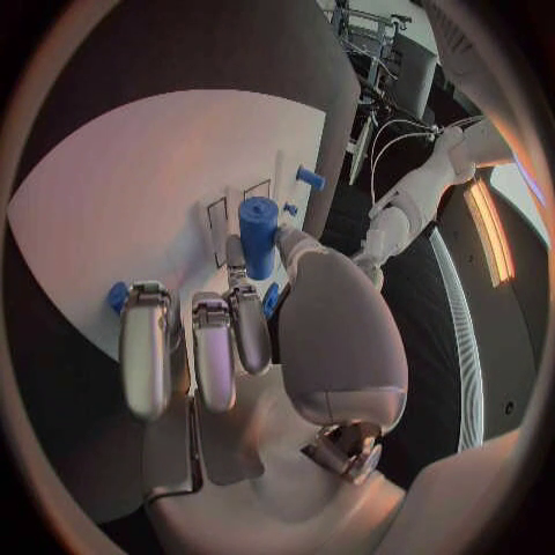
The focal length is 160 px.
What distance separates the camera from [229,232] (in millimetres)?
138

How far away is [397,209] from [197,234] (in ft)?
1.275

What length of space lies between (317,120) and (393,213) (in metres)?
0.227

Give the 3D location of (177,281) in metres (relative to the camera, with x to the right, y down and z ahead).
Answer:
(-0.083, 0.003, 0.118)

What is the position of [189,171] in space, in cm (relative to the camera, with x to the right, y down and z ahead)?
(-5.9, -5.8, 9.0)

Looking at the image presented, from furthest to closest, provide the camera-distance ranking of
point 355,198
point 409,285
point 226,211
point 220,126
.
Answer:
point 355,198, point 409,285, point 226,211, point 220,126

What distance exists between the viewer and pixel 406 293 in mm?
1208

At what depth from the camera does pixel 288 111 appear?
14.6 centimetres

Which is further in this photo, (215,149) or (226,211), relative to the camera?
(226,211)

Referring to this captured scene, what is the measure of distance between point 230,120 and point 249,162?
4.1 centimetres

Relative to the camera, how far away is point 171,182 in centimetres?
8.2

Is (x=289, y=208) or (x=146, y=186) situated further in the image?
(x=289, y=208)

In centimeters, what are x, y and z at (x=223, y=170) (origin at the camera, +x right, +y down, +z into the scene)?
(-4.2, -7.1, 11.5)

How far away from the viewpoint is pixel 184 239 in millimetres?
110

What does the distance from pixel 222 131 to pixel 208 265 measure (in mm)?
98

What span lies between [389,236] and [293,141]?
263mm

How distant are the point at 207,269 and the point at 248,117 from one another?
12.1 cm

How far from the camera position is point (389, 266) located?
137.2 centimetres

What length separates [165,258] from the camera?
100 millimetres

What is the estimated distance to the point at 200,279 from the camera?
0.144 metres

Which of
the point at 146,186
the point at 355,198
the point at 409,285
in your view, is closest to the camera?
the point at 146,186

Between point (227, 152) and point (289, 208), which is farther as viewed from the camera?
point (289, 208)

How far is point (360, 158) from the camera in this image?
4.525 feet
